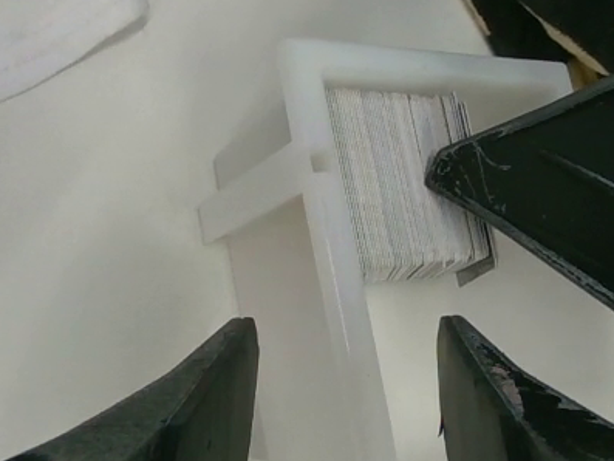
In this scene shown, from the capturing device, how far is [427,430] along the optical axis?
26.8 centimetres

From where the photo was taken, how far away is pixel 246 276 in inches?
9.02

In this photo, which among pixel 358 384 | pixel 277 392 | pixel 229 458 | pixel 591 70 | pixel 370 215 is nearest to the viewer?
pixel 229 458

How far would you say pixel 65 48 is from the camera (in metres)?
0.227

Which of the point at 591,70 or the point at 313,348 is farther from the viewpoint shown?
the point at 591,70

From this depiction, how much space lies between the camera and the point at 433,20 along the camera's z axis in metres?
0.322

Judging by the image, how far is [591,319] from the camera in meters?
0.323

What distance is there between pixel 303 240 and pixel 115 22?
0.107m

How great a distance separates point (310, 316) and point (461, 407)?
0.266 ft

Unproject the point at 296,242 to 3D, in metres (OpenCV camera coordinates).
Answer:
(-0.003, 0.003, 0.189)

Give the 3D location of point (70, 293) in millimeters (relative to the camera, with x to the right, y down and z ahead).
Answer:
(-74, 20, 214)

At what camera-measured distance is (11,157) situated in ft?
0.705

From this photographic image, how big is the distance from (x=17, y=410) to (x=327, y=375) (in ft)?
0.307

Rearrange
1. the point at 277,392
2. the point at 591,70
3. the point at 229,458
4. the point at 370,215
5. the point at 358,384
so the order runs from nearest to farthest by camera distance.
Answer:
the point at 229,458 < the point at 358,384 < the point at 370,215 < the point at 277,392 < the point at 591,70

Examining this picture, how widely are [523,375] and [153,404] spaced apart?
56 mm

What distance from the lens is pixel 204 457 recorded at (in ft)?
0.305

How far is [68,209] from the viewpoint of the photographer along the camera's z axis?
8.65 inches

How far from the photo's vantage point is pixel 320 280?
174 mm

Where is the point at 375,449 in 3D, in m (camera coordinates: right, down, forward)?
(0.017, 0.054, 0.163)

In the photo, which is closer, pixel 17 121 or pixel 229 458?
pixel 229 458

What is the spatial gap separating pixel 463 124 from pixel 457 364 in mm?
116

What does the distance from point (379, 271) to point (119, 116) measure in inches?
4.32

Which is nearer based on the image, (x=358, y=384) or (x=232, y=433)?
(x=232, y=433)
